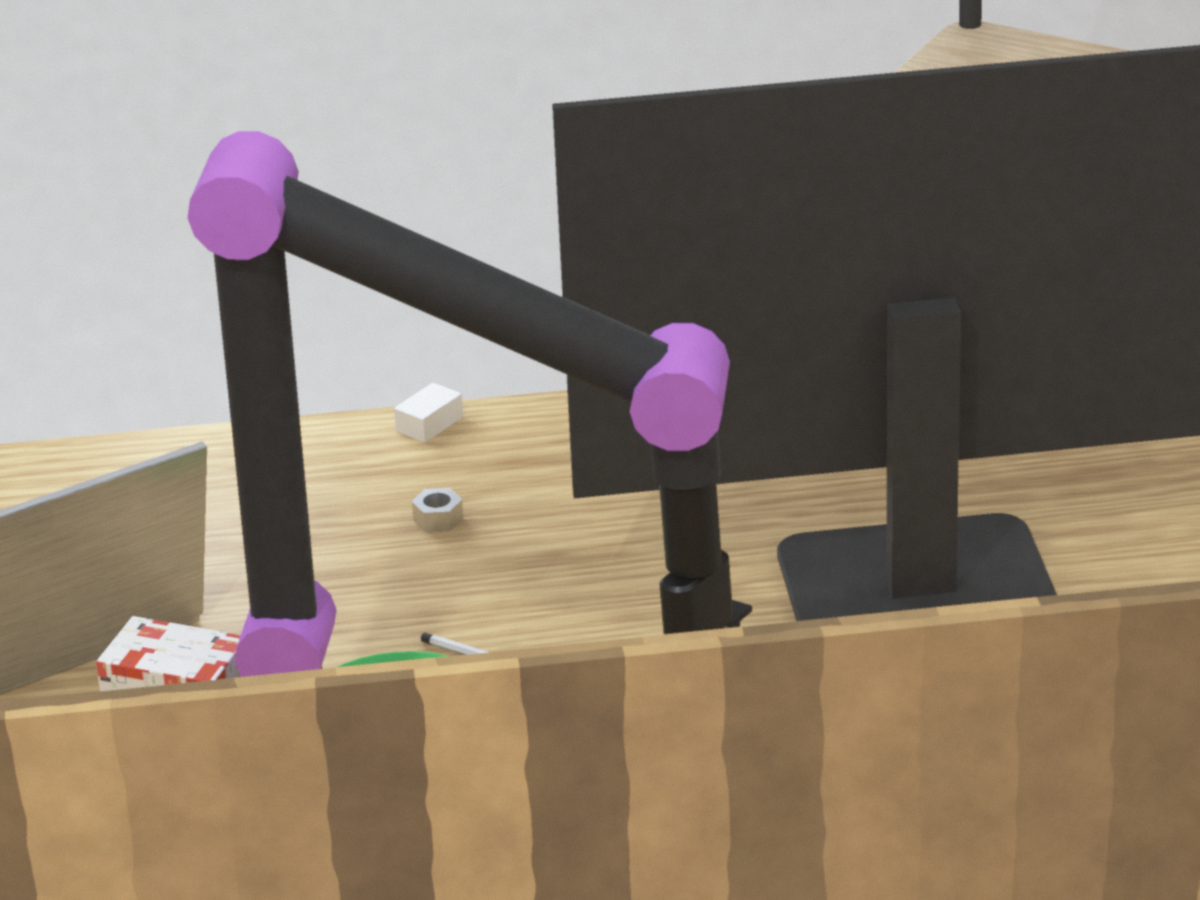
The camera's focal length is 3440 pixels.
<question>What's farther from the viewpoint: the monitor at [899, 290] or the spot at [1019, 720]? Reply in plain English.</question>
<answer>The monitor at [899, 290] is the farther one.</answer>
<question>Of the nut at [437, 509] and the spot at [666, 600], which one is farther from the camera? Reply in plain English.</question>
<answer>The nut at [437, 509] is the more distant one.</answer>
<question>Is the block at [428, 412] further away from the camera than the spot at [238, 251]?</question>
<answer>Yes</answer>
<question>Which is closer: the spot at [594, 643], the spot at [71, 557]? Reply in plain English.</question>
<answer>The nearer one is the spot at [594, 643].</answer>
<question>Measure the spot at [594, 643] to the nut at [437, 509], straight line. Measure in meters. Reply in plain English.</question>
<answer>Roughly 0.82 m in a straight line.</answer>
